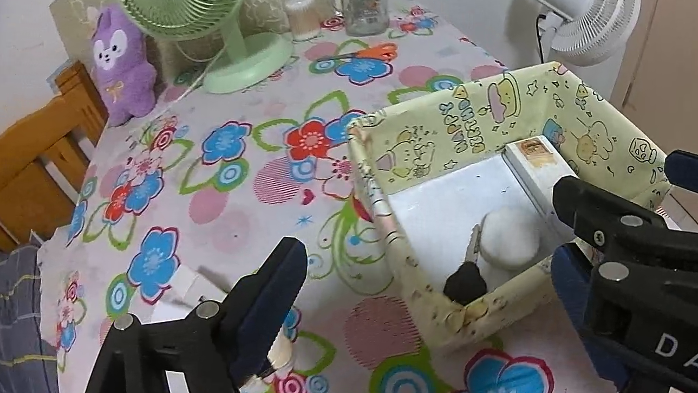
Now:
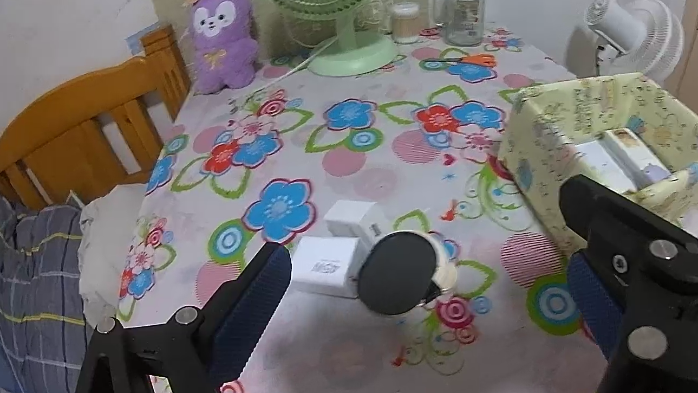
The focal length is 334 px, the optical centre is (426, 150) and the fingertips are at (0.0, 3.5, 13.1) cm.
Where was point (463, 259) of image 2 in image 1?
[303, 330]
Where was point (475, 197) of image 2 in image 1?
[327, 248]
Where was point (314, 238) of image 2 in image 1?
[162, 303]
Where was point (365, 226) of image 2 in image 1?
[191, 300]
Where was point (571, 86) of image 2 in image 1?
[435, 101]
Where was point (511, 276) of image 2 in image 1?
[353, 355]
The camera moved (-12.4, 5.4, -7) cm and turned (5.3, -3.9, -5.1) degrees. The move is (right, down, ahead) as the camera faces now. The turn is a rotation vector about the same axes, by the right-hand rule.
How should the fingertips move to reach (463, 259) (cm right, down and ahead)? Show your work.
In image 1: (303, 330)
Lens distortion: too large to triangulate
Depth ≈ 27.9 cm
Right of the camera ≈ 3.2 cm
Down from the camera ≈ 9.6 cm
Offset = (right, down, depth) - fingertips = (3.2, 9.6, 27.9) - (0.0, 3.5, 13.1) = (3.2, 6.1, 14.8) cm
If I closed now, would that point be between the fingertips? no
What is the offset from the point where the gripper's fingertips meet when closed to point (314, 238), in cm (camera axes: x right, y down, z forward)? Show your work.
In image 1: (162, 303)
Lens distortion: too large to triangulate
Depth ≈ 26.4 cm
Right of the camera ≈ -9.4 cm
Down from the camera ≈ 7.4 cm
Offset = (right, down, depth) - fingertips = (-9.4, 7.4, 26.4) - (0.0, 3.5, 13.1) = (-9.4, 3.9, 13.3) cm
If I closed now, would that point be between the fingertips? no
